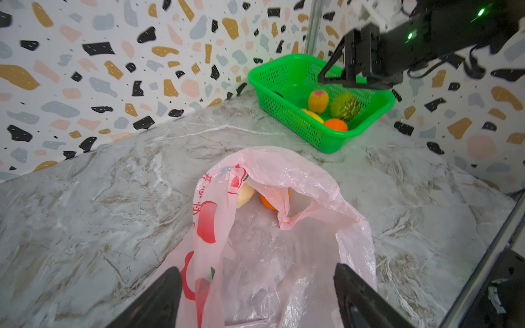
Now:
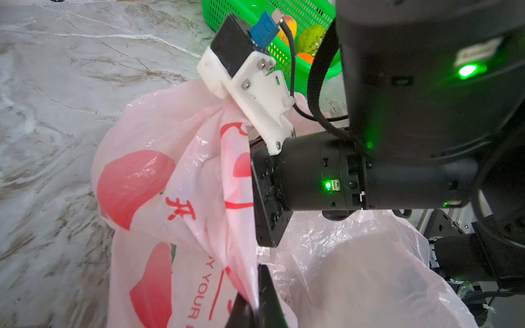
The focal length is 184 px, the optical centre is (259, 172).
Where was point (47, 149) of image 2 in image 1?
[177, 204]
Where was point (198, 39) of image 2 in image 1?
[255, 120]
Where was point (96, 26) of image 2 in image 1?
[198, 127]
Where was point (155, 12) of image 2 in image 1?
[228, 109]
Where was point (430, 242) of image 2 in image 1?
[492, 284]
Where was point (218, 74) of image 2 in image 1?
moved
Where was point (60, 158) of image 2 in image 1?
[182, 209]
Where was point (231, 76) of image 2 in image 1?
moved
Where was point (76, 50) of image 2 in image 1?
[189, 144]
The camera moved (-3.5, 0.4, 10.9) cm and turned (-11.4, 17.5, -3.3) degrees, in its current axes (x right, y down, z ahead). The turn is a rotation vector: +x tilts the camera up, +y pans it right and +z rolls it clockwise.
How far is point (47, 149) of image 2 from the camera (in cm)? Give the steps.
Match in image 1: (177, 204)
Lens distortion: small
With the camera's turn undone = (177, 204) rotated by (11.4, -17.5, 3.3) degrees = (97, 162)
Disparity in x = 97 - 47 = 50 px
Pixels from centre = 97 - 259 = -162 px
Depth = (focal length · move right - pixels from centre · move ahead) / disparity = (184 · (-3.5) - (-162) · 10.9) / 50 = (-644 - (-1765.8)) / 50 = 1121.8 / 50 = 22.4 cm
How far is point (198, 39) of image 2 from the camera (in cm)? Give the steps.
Match in image 1: (255, 120)
Lens distortion: small, but non-square pixels can throw off triangulation
Estimated depth ≈ 40.1 cm
